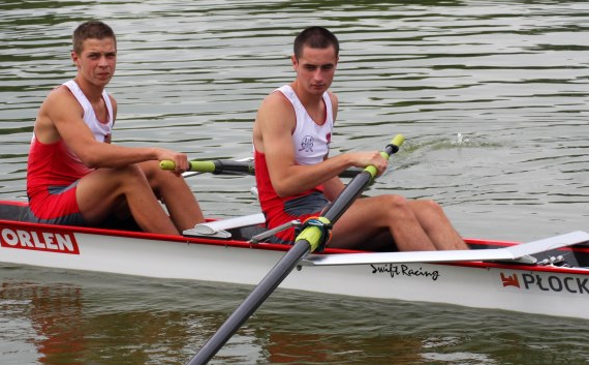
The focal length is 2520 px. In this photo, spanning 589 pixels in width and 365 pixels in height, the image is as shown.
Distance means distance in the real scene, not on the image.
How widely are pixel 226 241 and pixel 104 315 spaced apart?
1.08 m

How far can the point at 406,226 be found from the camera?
17550 millimetres

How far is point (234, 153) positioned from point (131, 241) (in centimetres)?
831

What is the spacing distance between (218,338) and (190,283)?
17.4 feet

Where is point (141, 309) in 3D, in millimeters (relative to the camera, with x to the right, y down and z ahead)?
(-1136, 941, 18655)

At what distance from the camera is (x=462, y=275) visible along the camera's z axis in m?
17.5

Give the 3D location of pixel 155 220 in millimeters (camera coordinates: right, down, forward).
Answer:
(-1069, 294, 19388)

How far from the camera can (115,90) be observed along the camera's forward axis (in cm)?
3546

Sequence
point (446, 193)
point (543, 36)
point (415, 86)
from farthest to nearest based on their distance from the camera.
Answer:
point (543, 36), point (415, 86), point (446, 193)

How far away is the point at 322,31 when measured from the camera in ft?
58.3

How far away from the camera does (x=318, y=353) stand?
54.3ft

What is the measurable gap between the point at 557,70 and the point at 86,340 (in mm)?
18971

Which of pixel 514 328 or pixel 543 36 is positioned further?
pixel 543 36

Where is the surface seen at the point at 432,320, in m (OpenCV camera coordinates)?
(0.96, 0.96, 17.58)

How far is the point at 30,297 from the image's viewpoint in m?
19.5

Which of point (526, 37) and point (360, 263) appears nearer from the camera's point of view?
point (360, 263)

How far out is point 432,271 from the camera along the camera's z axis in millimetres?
17708

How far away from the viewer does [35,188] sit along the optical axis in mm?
20103

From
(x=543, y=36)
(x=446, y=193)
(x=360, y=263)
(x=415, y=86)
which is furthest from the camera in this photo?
(x=543, y=36)

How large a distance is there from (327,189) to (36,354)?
3.32m

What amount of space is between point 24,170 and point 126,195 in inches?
314

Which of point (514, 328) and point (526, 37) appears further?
point (526, 37)

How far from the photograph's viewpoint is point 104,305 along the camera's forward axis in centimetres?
1895
